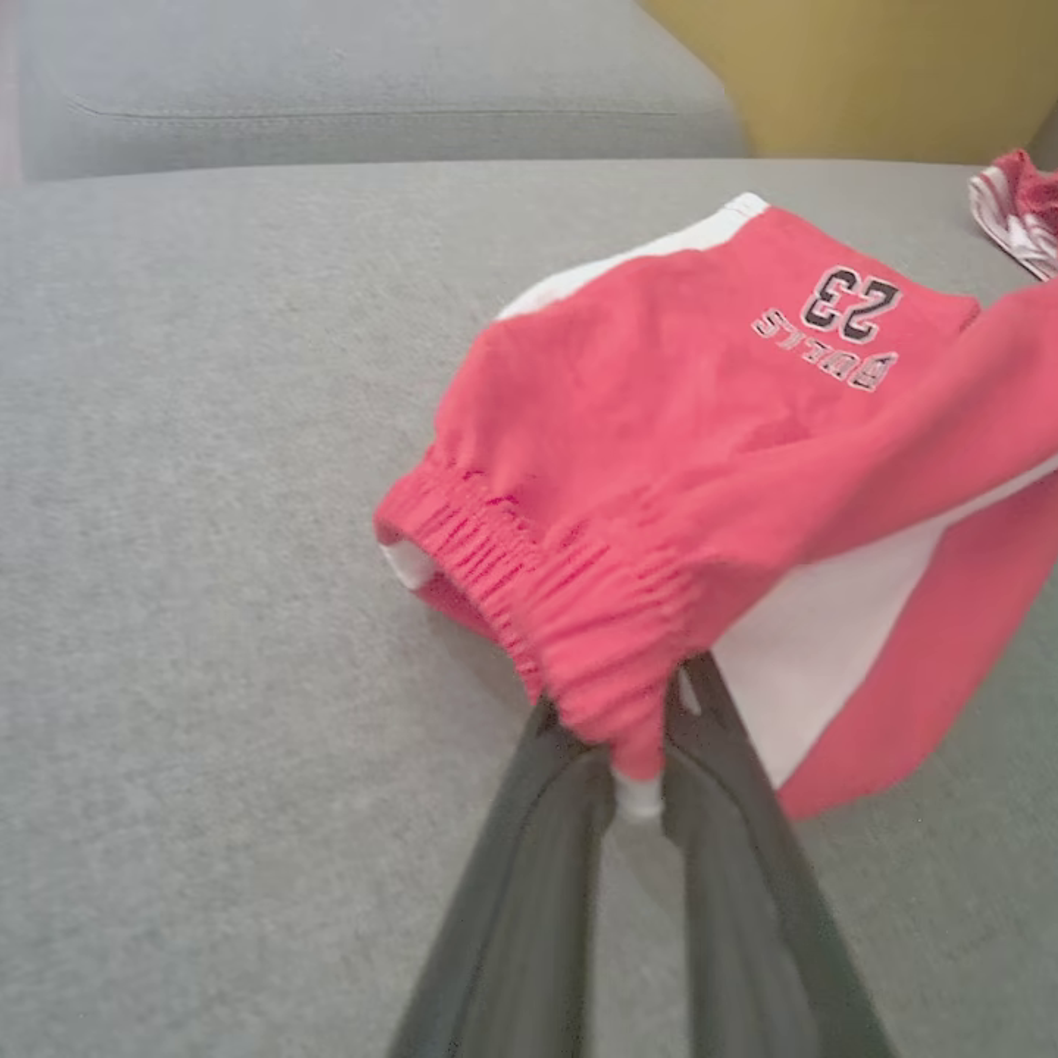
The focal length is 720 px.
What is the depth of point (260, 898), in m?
0.158
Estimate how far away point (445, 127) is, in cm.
51.2
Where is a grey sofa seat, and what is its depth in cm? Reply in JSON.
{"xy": [169, 83], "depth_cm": 44.2}
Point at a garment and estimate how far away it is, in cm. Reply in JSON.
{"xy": [725, 413], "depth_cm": 25.5}
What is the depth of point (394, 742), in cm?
18.2
